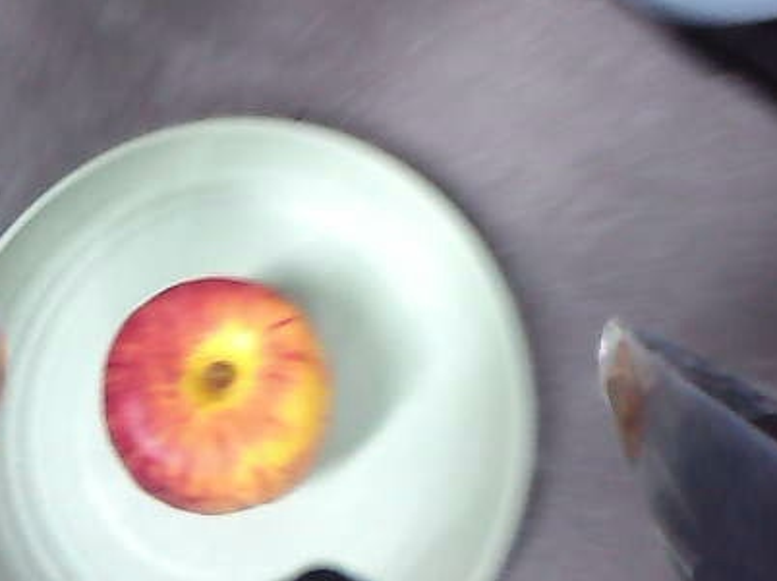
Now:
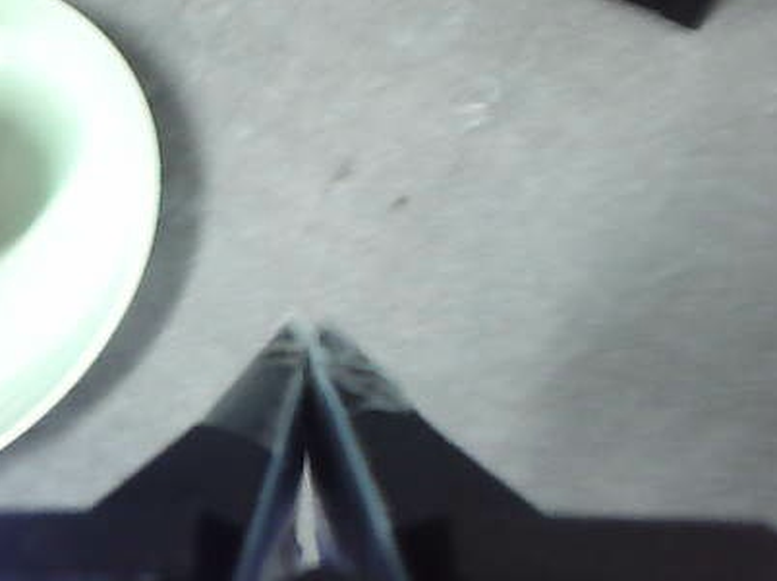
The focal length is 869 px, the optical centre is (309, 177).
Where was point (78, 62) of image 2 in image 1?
[445, 269]
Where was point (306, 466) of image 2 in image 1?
on the gripper
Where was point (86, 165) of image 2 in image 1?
[428, 379]
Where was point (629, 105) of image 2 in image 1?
out of view
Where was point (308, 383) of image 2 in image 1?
on the gripper
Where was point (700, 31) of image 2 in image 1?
out of view
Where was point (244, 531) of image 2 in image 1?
on the gripper
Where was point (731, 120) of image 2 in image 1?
out of view
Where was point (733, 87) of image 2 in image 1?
out of view
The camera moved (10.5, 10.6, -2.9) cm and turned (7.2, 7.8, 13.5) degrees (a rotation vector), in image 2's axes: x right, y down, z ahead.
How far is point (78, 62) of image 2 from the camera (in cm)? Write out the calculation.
In image 1: (445, 269)
Lens distortion: small
Corrected for the turn = (445, 269) rotated by (-7.2, -7.8, -13.5) degrees = (359, 358)
Shift in y = 358 - 62 = 296 px
Pixels from centre = 358 - 177 = 181 px
Depth = (focal length * move down - pixels from centre * move ahead) / shift = (869 * 10.6 - 181 * (-2.9)) / 296 = (9211.4 - (-524.9)) / 296 = 9736.3 / 296 = 32.9 cm
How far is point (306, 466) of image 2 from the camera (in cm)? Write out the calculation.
In image 1: it moves with the camera, so can't triangulate
Depth by eye: about 12.5 cm
